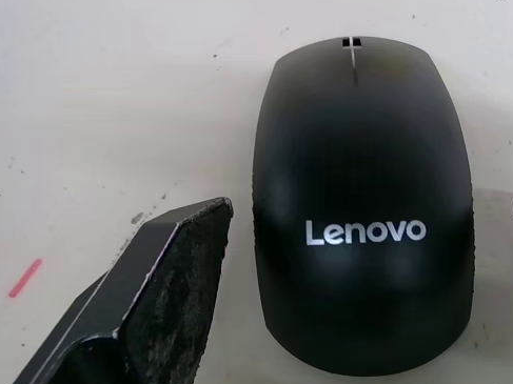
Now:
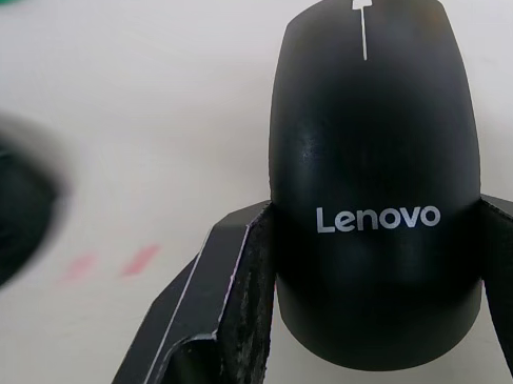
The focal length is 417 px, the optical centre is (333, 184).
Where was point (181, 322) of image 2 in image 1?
on the gripper
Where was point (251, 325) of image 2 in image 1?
on the gripper
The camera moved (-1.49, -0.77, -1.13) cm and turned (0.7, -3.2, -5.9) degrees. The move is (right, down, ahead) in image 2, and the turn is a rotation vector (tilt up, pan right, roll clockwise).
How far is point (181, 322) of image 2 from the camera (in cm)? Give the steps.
Same point in image 1: it moves with the camera, so can't triangulate
Depth by eye ≈ 5.8 cm
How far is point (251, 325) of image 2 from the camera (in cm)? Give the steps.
Same point in image 1: it moves with the camera, so can't triangulate
Depth by eye ≈ 7.0 cm
